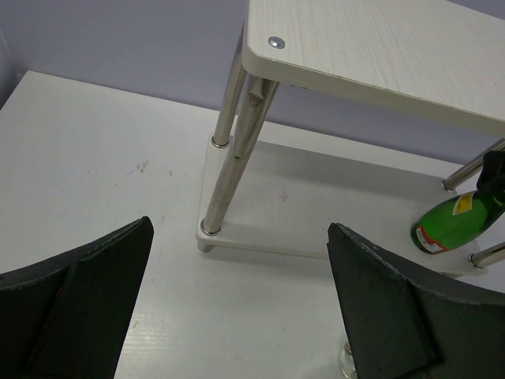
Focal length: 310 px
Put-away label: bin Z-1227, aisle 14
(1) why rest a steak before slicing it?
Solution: So it keeps its juices
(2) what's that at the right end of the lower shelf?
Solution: It's a green bottle lying on its side.
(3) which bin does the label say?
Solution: The label says bin Z-1227.
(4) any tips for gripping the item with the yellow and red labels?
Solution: Grip gently, don't let it roll
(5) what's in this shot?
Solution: A pale two-tier shelf with metal posts stands on a white surface, with a green bottle lying on its lower level and dark gripper fingers in the foreground.
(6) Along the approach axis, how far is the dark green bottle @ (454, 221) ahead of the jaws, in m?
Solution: Looks like 0.175 m.
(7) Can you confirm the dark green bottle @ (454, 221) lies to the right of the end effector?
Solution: yes
